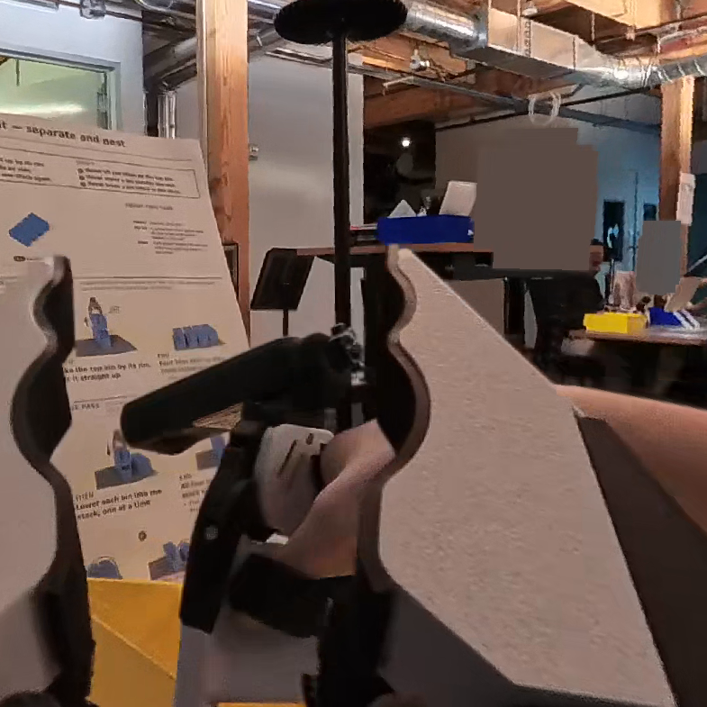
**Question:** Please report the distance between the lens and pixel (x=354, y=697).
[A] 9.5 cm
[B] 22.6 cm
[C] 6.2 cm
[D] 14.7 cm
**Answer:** [B]

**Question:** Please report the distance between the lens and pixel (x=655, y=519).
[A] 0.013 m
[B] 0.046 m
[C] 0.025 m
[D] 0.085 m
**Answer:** [D]

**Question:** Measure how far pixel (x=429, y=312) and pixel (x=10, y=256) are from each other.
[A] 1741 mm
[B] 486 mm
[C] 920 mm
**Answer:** [B]

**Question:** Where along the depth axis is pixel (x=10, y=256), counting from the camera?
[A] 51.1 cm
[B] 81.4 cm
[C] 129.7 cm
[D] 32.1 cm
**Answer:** [A]

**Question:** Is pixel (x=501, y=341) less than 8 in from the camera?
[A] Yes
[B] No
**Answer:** [A]

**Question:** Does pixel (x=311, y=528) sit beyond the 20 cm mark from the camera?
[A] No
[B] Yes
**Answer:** [B]

